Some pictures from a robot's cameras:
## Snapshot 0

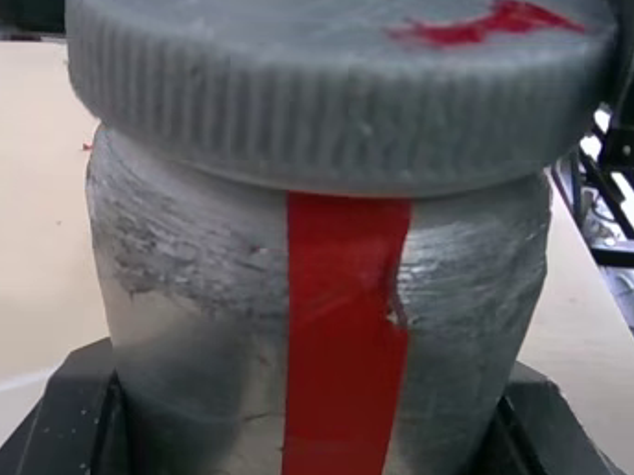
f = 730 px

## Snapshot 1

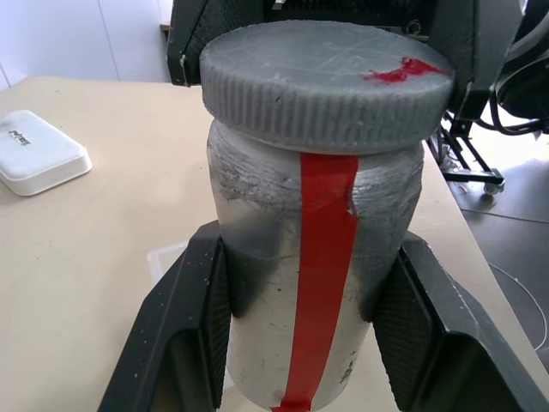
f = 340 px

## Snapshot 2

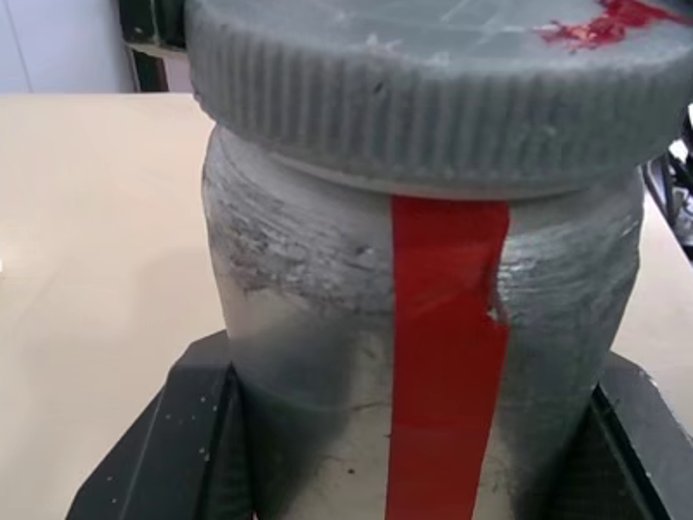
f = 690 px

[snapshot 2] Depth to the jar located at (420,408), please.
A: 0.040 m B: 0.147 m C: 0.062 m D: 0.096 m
C: 0.062 m
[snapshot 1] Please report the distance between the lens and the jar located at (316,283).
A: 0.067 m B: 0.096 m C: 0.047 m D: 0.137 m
A: 0.067 m
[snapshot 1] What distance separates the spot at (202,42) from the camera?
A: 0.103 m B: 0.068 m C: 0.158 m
B: 0.068 m
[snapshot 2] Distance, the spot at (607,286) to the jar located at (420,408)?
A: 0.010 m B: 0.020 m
B: 0.020 m
